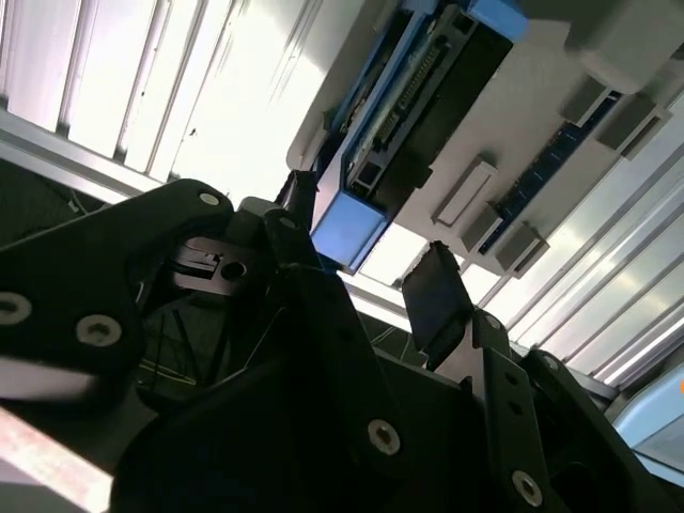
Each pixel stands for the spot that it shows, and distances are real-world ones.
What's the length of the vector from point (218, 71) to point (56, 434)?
10.5in
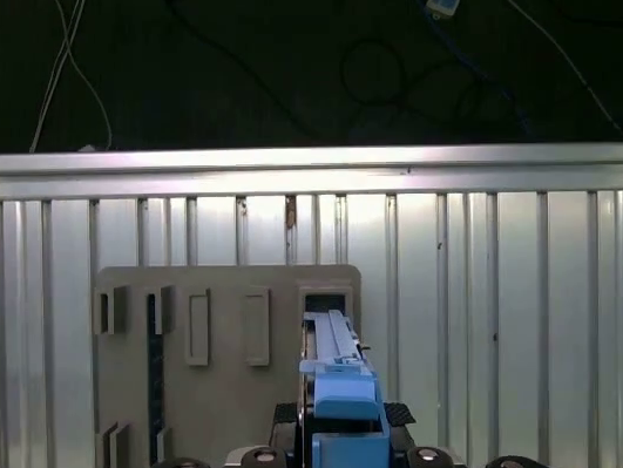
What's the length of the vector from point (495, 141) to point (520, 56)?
8.9in
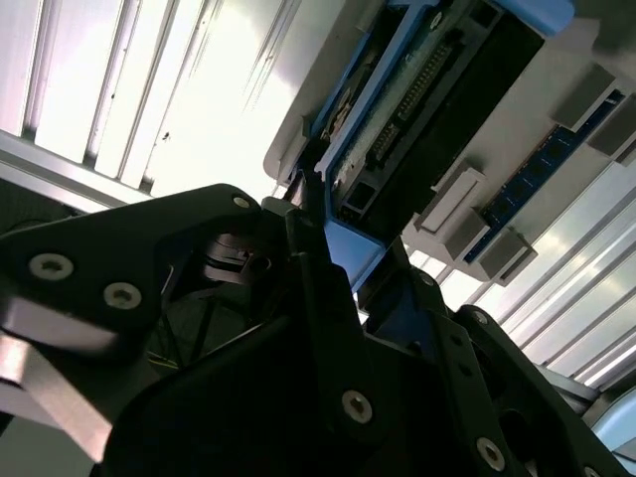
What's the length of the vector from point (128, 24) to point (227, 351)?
9.2in
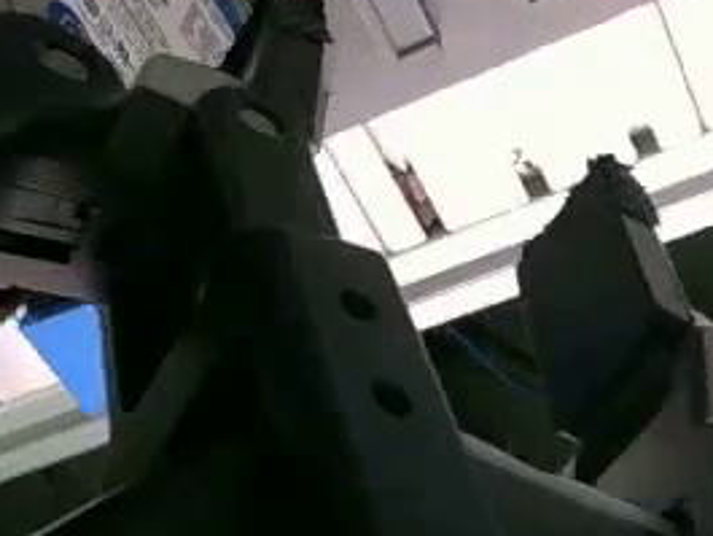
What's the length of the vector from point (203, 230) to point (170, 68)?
0.9in
